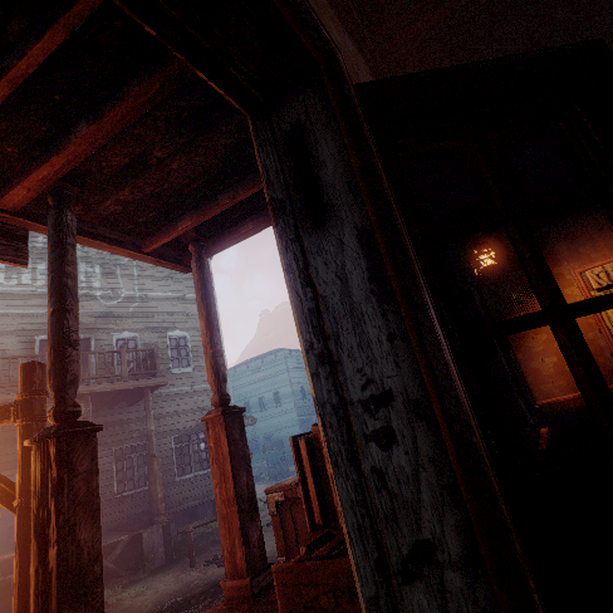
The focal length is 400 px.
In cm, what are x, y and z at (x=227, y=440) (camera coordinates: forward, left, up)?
(411, 77, -131)

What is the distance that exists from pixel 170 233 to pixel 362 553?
4296 millimetres

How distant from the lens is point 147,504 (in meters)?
14.1

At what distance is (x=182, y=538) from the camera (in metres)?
12.6

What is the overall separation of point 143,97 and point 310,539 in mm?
4180

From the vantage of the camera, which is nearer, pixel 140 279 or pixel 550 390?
pixel 550 390

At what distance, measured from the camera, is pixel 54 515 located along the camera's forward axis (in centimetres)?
264

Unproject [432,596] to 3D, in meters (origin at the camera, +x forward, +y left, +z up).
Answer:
(0.82, -0.24, -0.56)

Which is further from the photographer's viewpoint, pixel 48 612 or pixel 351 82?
pixel 48 612

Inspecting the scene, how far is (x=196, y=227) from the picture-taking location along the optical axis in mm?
4807

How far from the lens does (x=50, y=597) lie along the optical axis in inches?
100.0

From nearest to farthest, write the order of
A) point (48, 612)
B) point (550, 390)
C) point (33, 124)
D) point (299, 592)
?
point (299, 592), point (48, 612), point (33, 124), point (550, 390)

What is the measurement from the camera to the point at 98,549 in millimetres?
2777

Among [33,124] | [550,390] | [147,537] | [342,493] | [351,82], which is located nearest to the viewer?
[342,493]

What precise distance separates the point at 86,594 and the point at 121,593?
8241 mm

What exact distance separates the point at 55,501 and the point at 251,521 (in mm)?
1887

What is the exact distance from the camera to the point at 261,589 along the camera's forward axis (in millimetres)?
3807

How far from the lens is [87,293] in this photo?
1521cm

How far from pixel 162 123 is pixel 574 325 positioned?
10.8ft

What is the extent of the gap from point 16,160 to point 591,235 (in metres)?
6.88

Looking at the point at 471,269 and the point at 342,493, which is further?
the point at 471,269

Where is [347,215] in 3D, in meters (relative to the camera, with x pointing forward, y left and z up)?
(1.03, -0.11, 0.24)

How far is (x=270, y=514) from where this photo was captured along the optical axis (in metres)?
4.37
